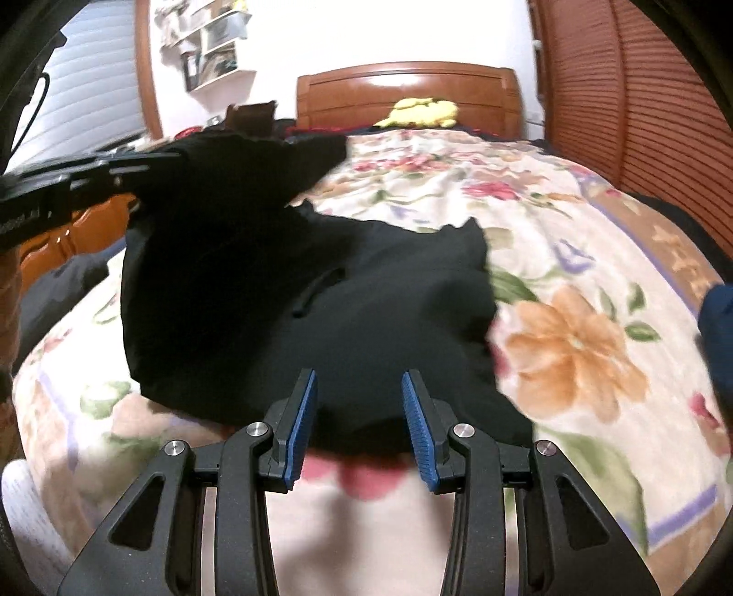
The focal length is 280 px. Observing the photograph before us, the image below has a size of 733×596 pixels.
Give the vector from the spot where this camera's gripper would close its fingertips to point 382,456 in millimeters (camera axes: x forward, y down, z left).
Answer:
(18, 52, -13)

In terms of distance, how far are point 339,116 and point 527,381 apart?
74.67 inches

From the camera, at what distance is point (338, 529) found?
0.366 ft

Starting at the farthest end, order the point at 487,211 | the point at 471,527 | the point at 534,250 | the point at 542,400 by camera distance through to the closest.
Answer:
the point at 487,211, the point at 534,250, the point at 542,400, the point at 471,527

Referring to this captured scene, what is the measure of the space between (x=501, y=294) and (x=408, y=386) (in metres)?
0.20

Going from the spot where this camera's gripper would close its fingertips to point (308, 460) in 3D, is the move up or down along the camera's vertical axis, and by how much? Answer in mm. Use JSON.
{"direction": "down", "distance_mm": 55}

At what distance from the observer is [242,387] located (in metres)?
0.16

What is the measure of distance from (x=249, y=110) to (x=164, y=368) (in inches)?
58.84

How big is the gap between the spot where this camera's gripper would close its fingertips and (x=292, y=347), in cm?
5.4

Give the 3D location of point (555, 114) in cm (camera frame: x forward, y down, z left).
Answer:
(94.3, -98.5, -102.9)

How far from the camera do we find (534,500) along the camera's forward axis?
0.160 feet

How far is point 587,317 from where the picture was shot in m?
0.21

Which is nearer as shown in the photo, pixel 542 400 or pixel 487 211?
pixel 542 400

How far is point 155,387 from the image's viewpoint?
6.45 inches

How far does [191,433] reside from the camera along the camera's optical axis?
161mm

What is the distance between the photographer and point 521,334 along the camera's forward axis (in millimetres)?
211

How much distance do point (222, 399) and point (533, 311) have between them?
26.6 cm

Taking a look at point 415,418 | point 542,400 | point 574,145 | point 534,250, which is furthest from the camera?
point 574,145

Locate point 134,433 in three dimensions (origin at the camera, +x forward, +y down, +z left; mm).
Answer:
(154, 103, 178)

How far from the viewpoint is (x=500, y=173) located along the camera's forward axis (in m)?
0.63

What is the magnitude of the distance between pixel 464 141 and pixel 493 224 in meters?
1.08

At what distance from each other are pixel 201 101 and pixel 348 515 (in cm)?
267.3

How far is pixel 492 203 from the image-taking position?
44.1 centimetres

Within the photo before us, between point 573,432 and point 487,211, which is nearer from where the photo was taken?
point 573,432

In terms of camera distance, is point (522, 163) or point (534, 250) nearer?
point (534, 250)

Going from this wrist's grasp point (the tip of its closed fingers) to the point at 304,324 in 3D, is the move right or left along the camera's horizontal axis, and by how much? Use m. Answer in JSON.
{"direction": "left", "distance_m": 0.034}

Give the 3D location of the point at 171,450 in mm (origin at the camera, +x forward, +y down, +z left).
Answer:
(61, 42, 54)
